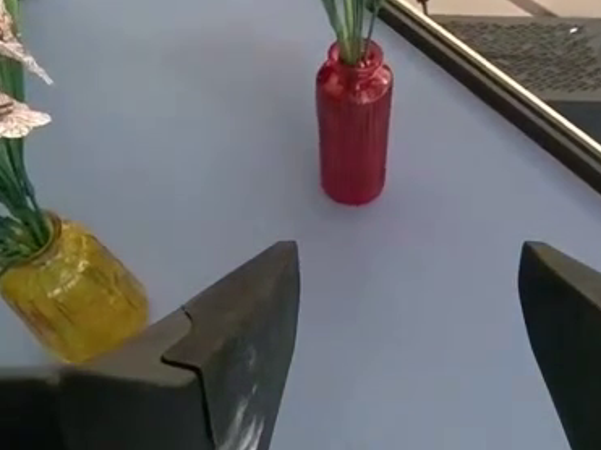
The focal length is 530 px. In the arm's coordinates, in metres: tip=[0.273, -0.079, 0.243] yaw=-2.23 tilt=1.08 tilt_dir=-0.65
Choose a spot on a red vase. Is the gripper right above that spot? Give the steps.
Red vase: at (355, 127)
Going straight down, the gripper lands: below the picture
Offset right in the picture ≈ -0.016 m
Offset up in the picture ≈ 0.202 m
Picture right, in the arm's axes = (cos(yaw), sin(yaw)) = (cos(-2.23), sin(-2.23)) = (-0.612, -0.790)
Picture up, in the arm's axes = (-sin(yaw), cos(yaw)) = (0.790, -0.612)
Move = offset right × picture right + offset up × picture up = -0.016 × (-0.612, -0.790) + 0.202 × (0.790, -0.612) = (0.169, -0.111) m
Goal = tip + move = (0.273, -0.079) + (0.169, -0.111) = (0.442, -0.190) m
Distance to move = √(0.169² + (-0.111)²) = 0.202 m
Lined up (within 0.02 m)? 0.202 ≥ 0.02, so no
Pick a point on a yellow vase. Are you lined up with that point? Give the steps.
Yellow vase: at (73, 287)
Going straight down, the gripper lands: below the picture
Offset right in the picture ≈ -0.175 m
Offset up in the picture ≈ 0.090 m
Picture right, in the arm's axes = (cos(yaw), sin(yaw)) = (cos(-2.23), sin(-2.23)) = (-0.612, -0.790)
Picture up, in the arm's axes = (-sin(yaw), cos(yaw)) = (0.790, -0.612)
Move = offset right × picture right + offset up × picture up = -0.175 × (-0.612, -0.790) + 0.090 × (0.790, -0.612) = (0.178, 0.083) m
Goal = tip + move = (0.273, -0.079) + (0.178, 0.083) = (0.451, 0.004) m
Distance to move = √(0.178² + 0.083²) = 0.196 m
Lined up (within 0.02 m)? 0.196 ≥ 0.02, so no
